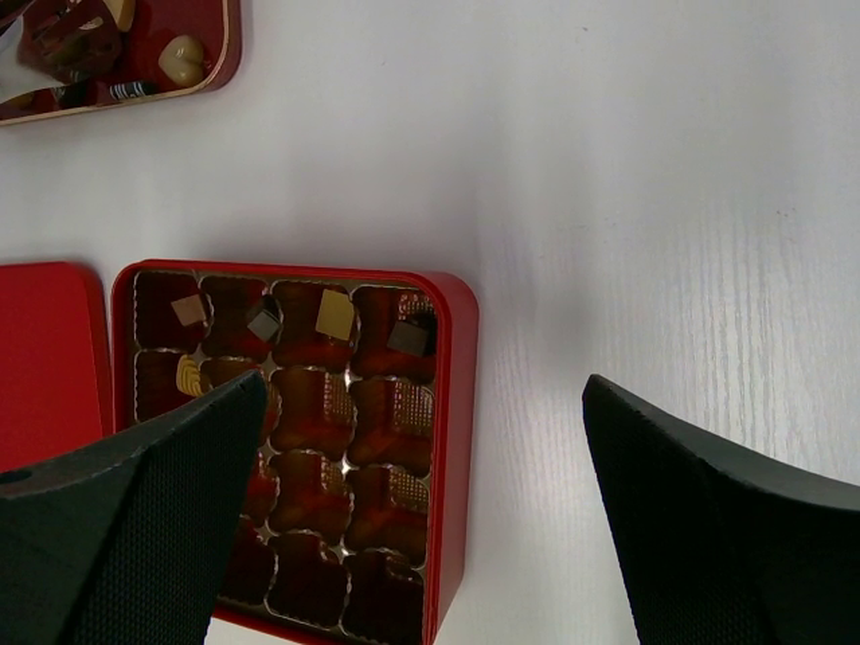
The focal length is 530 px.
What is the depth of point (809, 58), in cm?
21.8
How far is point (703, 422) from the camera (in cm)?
24.3
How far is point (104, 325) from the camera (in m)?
0.349
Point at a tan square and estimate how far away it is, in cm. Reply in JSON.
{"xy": [336, 319], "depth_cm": 27.4}
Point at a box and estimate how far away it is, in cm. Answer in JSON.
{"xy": [351, 544], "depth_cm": 25.0}
